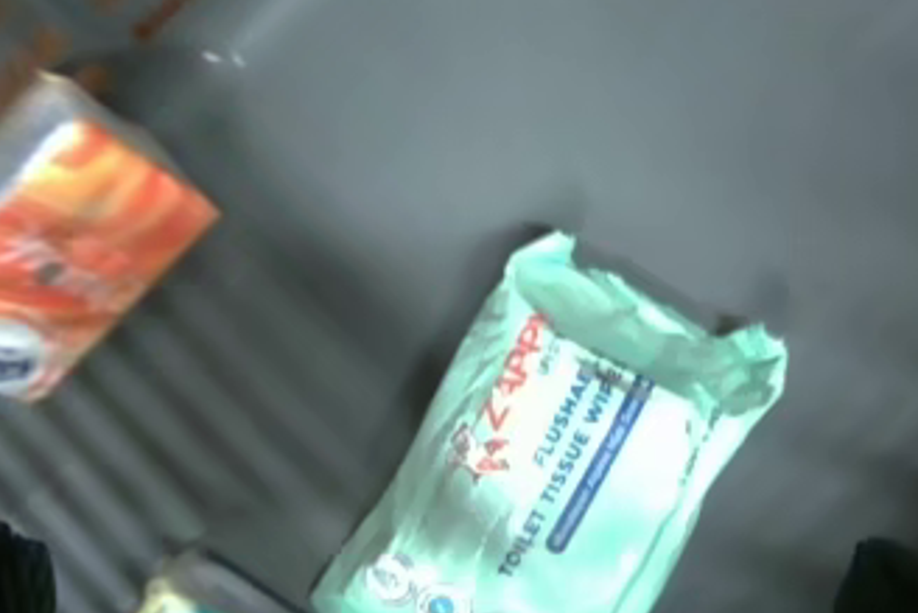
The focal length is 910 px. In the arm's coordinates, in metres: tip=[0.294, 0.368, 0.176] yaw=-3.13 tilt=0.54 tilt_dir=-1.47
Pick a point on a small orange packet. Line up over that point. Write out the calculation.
Small orange packet: at (12, 264)
Spot straight below the gripper: (456, 437)
Offset right in the image: about -0.103 m
Offset up in the image: about 0.040 m
Image right, in the arm's axes = (cos(yaw), sin(yaw)) = (cos(-3.13), sin(-3.13)) = (-1.000, -0.012)
Image up, in the arm's axes = (-sin(yaw), cos(yaw)) = (0.012, -1.000)
Move = offset right * image right + offset up * image up = -0.103 * (-1.000, -0.012) + 0.040 * (0.012, -1.000) = (0.103, -0.039) m
Goal = tip + move = (0.294, 0.368) + (0.103, -0.039) = (0.397, 0.329) m
Distance to move = sqrt(0.103^2 + (-0.039)^2) = 0.110 m
Lined up to begin with (within 0.02 m)? 0.110 >= 0.02, so no
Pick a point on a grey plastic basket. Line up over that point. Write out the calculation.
Grey plastic basket: at (715, 4)
Spot straight below the gripper: (456, 437)
Offset right in the image: about 0.070 m
Offset up in the image: about 0.118 m
Image right, in the arm's axes = (cos(yaw), sin(yaw)) = (cos(-3.13), sin(-3.13)) = (-1.000, -0.012)
Image up, in the arm's axes = (-sin(yaw), cos(yaw)) = (0.012, -1.000)
Move = offset right * image right + offset up * image up = 0.070 * (-1.000, -0.012) + 0.118 * (0.012, -1.000) = (-0.069, -0.119) m
Goal = tip + move = (0.294, 0.368) + (-0.069, -0.119) = (0.225, 0.249) m
Distance to move = sqrt((-0.069)^2 + (-0.119)^2) = 0.138 m
Lined up to begin with (within 0.02 m)? 0.138 >= 0.02, so no
